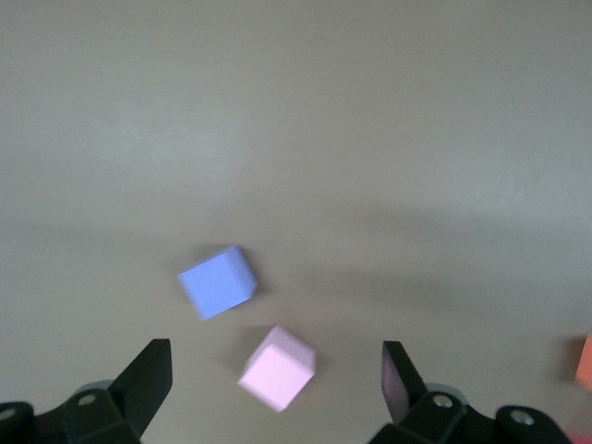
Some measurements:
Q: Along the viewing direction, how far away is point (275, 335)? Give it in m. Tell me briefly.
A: Point (275, 335) lies at roughly 0.449 meters from the camera.
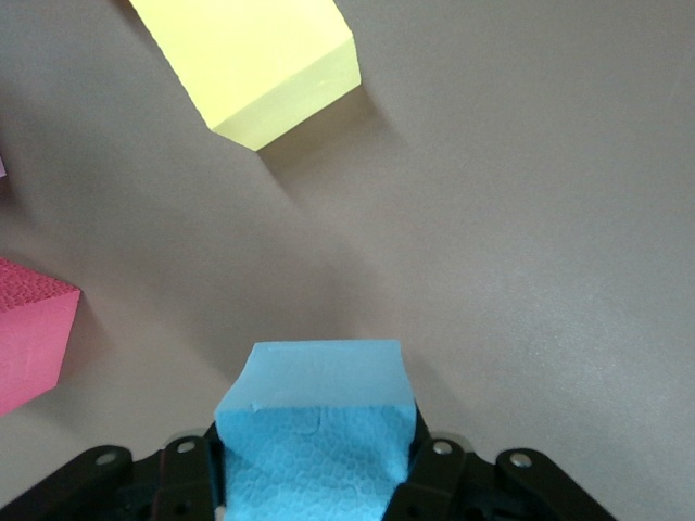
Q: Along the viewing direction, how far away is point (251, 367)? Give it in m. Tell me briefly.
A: Point (251, 367) lies at roughly 0.142 meters from the camera.
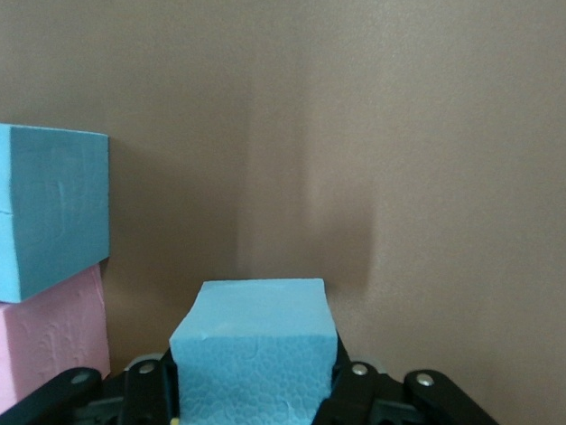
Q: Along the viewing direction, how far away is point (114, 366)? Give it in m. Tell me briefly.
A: Point (114, 366) lies at roughly 0.185 meters from the camera.
